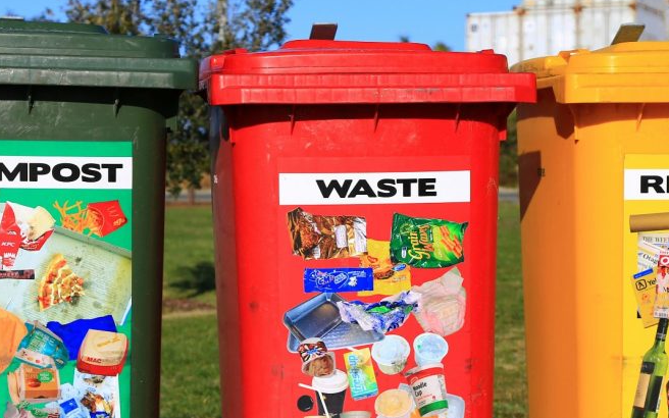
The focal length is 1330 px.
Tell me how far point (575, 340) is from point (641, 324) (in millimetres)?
242

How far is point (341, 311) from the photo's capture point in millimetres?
4487

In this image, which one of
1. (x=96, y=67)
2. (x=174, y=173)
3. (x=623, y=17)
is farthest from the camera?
(x=623, y=17)

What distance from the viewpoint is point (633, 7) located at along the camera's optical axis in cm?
3269

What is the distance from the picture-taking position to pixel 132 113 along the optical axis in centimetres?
442

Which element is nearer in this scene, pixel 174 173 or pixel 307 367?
pixel 307 367

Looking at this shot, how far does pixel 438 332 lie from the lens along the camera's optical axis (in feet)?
14.9

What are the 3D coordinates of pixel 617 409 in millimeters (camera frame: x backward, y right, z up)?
(-4632, 998, -706)

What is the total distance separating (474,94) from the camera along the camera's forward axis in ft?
14.7

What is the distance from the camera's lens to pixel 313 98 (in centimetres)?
440

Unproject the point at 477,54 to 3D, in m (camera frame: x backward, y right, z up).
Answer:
(-4.51, 0.48, 0.52)

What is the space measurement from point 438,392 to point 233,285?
0.80 m

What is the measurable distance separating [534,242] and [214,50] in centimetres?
953

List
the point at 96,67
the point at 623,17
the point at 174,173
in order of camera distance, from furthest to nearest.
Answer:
the point at 623,17 > the point at 174,173 > the point at 96,67

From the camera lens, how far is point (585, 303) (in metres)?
4.65

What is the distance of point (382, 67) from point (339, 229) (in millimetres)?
561

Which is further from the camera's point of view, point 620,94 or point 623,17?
point 623,17

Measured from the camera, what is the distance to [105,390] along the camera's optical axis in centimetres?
441

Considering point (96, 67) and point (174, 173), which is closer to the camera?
point (96, 67)

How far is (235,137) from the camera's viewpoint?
178 inches

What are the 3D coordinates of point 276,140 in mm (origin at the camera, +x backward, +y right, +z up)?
(-4458, -192, 229)

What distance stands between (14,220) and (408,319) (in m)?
1.34

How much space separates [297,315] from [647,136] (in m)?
1.36
